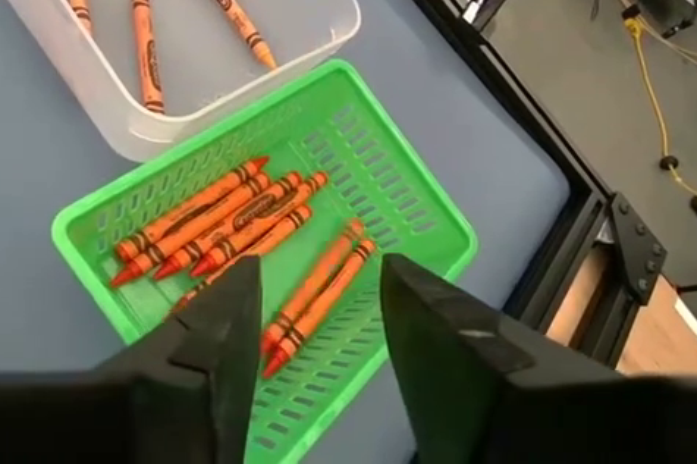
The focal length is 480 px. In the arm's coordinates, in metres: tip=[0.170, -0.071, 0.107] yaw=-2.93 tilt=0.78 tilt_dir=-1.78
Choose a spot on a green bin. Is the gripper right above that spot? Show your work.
Green bin: pixel (106, 253)
Where the gripper would land: (203, 322)
Gap right in the image ~ -0.045 m
Gap up in the image ~ 0.027 m
Image right, in the arm's axes = (cos(yaw), sin(yaw)) = (cos(-2.93), sin(-2.93)) = (-0.978, -0.210)
Image up, in the arm's axes = (-sin(yaw), cos(yaw)) = (0.210, -0.978)
Move = gap right * image right + gap up * image up = -0.045 * (-0.978, -0.210) + 0.027 * (0.210, -0.978) = (0.050, -0.017) m
New position = tip + move = (0.170, -0.071) + (0.050, -0.017) = (0.220, -0.088) m
Length of the move = sqrt(0.050**2 + (-0.017)**2) = 0.053 m
Lined up (within 0.02 m)? 0.053 >= 0.02, so no
